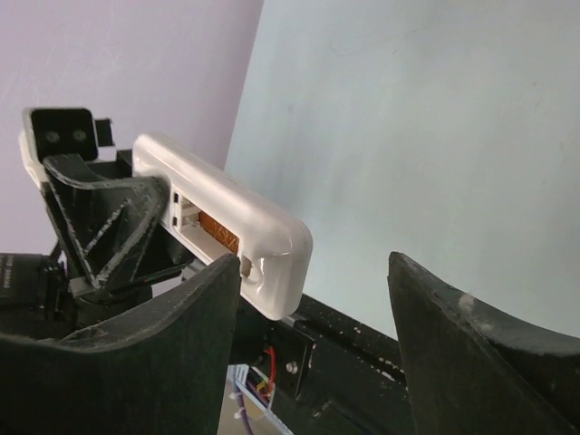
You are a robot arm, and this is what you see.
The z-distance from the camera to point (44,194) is 27.0 centimeters.
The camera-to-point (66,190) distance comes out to 26.0 centimeters.
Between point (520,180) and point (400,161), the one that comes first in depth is point (520,180).
